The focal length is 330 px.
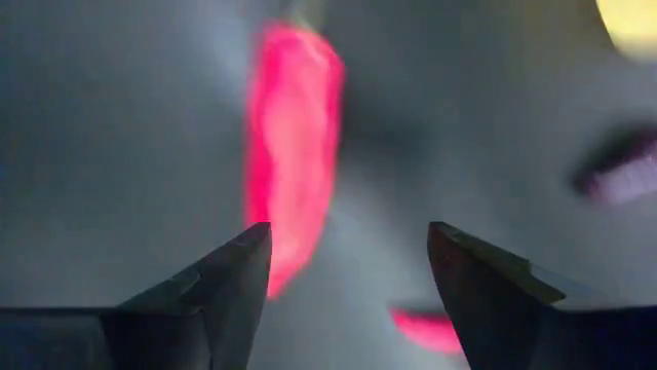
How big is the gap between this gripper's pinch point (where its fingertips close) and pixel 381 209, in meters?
0.08

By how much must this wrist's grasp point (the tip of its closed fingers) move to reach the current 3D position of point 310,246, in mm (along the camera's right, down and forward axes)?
(-19, 13, 53)

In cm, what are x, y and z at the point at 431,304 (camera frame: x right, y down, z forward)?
(6.2, 7.3, 19.9)

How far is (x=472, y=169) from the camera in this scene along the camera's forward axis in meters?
0.18

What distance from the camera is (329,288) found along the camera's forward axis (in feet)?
0.65

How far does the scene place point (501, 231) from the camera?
18.7cm

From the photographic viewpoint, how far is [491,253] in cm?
8.1

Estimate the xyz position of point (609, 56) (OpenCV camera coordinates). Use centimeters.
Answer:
(14.0, -6.2, 16.4)

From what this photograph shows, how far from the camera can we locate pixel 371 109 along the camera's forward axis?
0.567ft

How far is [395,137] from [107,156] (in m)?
0.16

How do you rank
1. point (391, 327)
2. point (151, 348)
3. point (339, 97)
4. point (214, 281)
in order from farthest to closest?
1. point (391, 327)
2. point (339, 97)
3. point (214, 281)
4. point (151, 348)

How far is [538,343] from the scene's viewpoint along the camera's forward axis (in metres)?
0.06

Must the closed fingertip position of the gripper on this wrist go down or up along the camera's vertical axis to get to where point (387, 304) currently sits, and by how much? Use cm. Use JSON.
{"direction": "down", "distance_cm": 5.5}

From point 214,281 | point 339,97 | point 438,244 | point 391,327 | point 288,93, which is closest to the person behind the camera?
point 214,281

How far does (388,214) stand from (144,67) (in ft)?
0.49

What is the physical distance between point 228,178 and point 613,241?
21.9 cm

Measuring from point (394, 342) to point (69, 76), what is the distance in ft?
0.78

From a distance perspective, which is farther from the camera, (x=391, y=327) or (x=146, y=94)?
(x=391, y=327)

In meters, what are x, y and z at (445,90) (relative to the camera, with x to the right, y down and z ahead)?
(0.060, -0.046, 0.170)

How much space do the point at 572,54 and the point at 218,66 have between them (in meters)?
0.18

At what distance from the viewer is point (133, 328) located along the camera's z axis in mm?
39

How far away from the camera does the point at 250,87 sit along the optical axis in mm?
172

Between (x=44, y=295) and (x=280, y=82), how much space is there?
0.20 meters

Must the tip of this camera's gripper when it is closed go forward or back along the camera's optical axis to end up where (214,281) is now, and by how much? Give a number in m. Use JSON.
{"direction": "back", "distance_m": 0.043}

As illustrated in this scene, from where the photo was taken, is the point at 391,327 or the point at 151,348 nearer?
the point at 151,348

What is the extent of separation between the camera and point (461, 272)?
3.40 inches

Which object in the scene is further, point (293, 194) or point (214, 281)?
point (293, 194)
